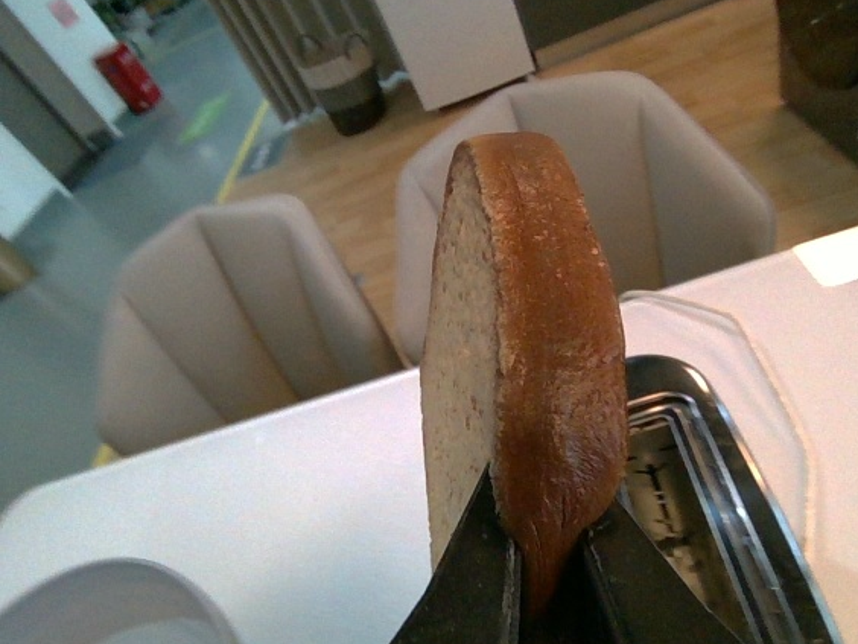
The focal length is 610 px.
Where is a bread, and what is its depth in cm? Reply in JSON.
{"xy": [522, 370], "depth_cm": 7.6}
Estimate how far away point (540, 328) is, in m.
0.079
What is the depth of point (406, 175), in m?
0.806
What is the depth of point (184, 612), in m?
0.240
